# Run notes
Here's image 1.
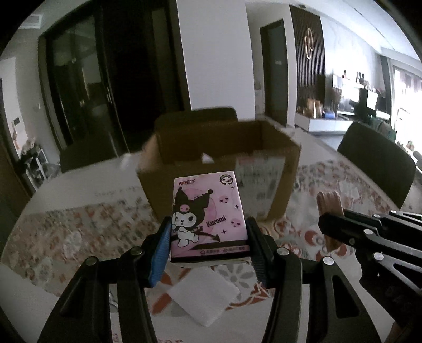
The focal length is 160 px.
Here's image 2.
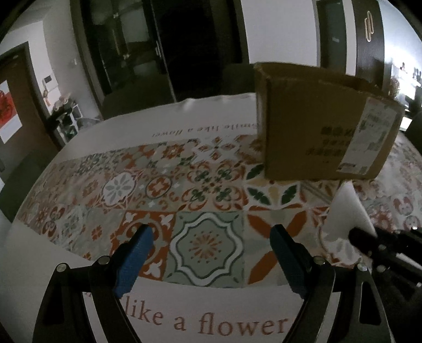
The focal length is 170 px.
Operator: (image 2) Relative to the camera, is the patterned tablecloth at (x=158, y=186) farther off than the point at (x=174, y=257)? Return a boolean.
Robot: true
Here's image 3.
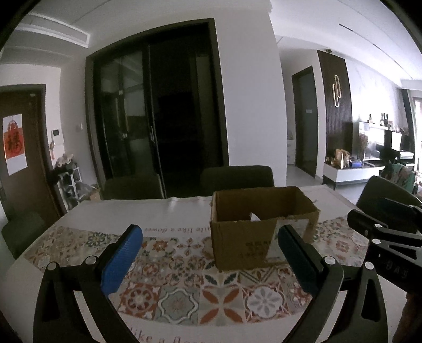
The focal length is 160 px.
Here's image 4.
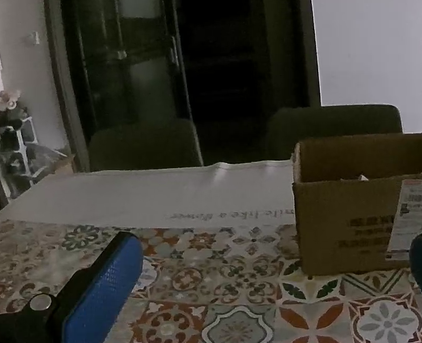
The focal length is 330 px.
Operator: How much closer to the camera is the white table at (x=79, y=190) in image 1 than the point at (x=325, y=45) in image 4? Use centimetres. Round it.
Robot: 94 cm
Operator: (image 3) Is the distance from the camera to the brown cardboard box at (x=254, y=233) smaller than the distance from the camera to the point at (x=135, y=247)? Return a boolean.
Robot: false
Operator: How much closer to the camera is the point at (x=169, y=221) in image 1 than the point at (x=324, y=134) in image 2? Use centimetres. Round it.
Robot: 6 cm
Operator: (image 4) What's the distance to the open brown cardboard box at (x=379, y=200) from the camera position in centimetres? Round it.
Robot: ~34 cm
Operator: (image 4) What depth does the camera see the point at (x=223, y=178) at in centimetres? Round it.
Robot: ~78 cm
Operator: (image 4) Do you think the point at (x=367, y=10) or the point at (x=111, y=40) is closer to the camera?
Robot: the point at (x=367, y=10)
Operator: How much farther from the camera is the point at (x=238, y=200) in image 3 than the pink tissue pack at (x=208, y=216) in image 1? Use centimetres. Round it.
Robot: 33 cm
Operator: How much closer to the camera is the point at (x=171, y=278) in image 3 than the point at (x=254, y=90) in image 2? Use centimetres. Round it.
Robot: 24 cm
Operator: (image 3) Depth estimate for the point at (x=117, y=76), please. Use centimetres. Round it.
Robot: ~141 cm
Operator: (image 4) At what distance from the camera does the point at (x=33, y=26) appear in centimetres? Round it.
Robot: ~172 cm
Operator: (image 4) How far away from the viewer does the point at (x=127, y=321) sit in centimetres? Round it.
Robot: ~41 cm
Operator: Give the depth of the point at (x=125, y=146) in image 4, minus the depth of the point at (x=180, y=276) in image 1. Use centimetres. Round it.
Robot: 75 cm
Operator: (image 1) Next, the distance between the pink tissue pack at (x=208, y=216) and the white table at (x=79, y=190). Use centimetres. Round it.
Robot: ~58 cm
